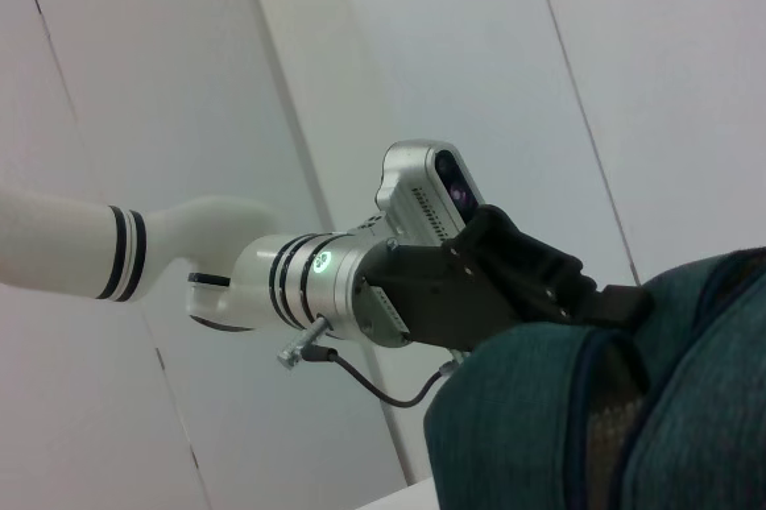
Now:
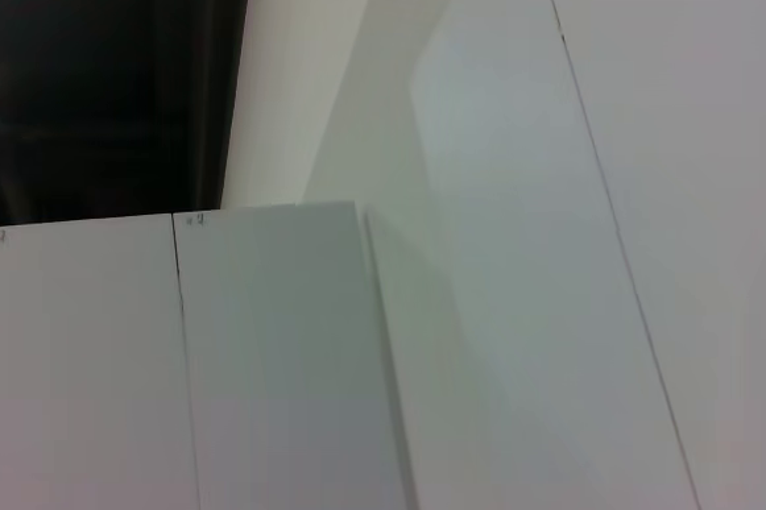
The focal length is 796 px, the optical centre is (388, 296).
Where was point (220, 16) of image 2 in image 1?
out of view
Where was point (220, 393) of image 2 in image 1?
[104, 102]
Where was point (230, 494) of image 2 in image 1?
[138, 200]
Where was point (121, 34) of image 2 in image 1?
out of view
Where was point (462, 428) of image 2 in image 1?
[355, 97]
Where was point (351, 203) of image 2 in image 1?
out of view
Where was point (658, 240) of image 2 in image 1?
out of view
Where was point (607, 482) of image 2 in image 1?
[494, 104]
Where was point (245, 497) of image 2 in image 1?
[154, 201]
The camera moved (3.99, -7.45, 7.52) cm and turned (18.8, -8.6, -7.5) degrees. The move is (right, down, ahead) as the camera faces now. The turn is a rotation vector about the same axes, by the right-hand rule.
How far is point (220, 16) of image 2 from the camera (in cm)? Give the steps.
In image 1: out of view, so can't triangulate
Estimated depth ≈ 238.5 cm
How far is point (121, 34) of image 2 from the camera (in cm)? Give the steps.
In image 1: out of view, so can't triangulate
Estimated depth ≈ 311.3 cm
